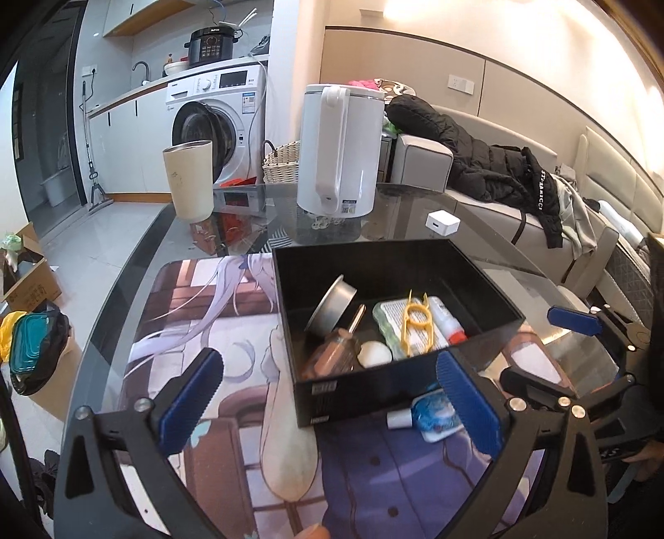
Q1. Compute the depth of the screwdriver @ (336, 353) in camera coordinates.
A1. 6.2 inches

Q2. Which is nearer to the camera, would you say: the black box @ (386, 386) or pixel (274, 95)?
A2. The black box @ (386, 386)

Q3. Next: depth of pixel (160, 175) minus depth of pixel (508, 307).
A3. 45.1 inches

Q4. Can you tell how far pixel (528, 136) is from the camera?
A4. 44.3 inches

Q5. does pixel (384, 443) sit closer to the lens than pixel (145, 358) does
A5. Yes

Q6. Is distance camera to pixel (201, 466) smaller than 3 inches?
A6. No

